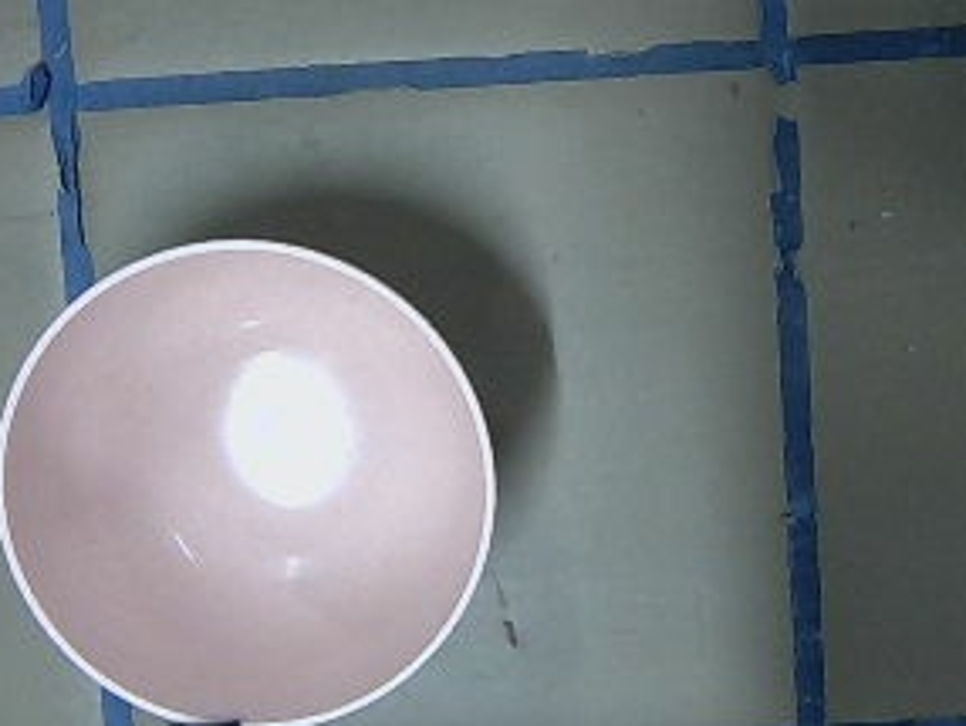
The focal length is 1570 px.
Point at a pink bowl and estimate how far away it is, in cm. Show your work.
Location: (241, 484)
Edges: (243, 241), (243, 720)
Apparent span = 720 - 241 = 479 px
Real span ~ 14.6 cm
Depth = focal length * real span / apparent span = 1570 * 14.6 / 479 = 47.9 cm
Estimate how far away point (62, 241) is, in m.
0.529
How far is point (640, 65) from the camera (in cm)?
52.1
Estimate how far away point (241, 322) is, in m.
0.519
